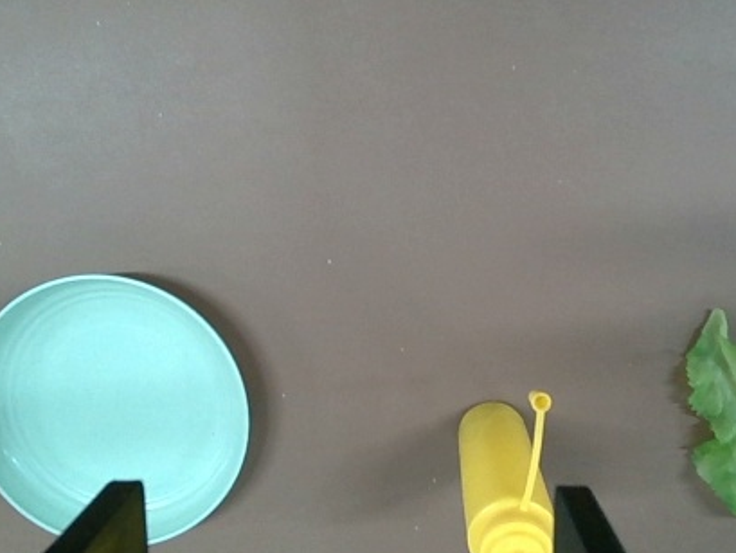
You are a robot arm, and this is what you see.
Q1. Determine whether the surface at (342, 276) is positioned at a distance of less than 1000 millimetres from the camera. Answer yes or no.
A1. yes

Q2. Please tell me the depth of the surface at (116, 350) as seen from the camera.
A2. about 499 millimetres

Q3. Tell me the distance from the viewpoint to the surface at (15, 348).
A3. about 497 millimetres

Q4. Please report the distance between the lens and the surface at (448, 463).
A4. about 503 millimetres

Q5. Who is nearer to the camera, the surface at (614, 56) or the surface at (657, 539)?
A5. the surface at (614, 56)

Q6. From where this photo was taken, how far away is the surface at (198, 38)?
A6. about 457 millimetres

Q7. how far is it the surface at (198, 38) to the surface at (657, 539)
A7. about 477 millimetres

